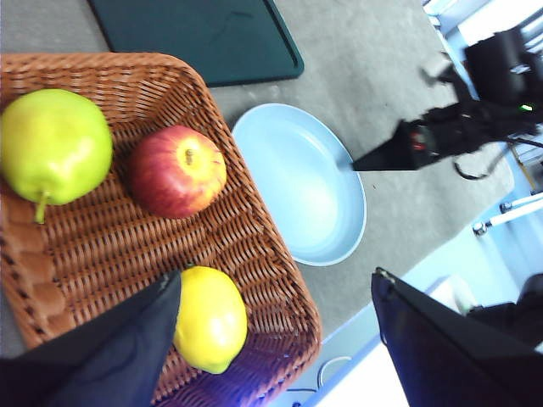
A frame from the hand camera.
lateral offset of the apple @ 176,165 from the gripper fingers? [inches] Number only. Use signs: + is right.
-3.0

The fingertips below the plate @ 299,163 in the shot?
yes

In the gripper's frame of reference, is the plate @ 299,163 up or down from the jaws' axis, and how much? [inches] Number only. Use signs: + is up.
-1.9

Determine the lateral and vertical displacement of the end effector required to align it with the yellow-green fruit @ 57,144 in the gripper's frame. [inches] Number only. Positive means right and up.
(-5.5, 0.8)

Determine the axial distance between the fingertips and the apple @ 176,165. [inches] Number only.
6.4

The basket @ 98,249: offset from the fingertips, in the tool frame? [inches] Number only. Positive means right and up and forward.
(-5.4, -2.6, 6.0)

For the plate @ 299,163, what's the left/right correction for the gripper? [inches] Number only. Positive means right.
1.0

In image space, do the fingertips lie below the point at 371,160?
yes

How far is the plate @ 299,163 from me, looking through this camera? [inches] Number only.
19.0

